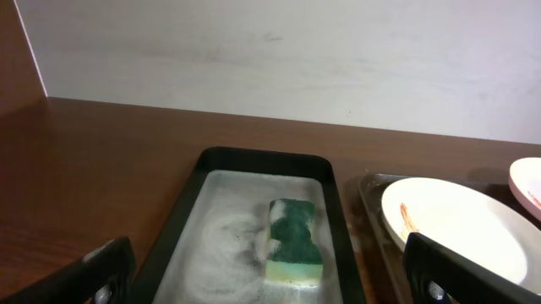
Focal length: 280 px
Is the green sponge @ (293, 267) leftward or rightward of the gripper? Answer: right
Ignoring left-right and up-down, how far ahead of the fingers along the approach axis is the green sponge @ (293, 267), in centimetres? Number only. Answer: 11.2
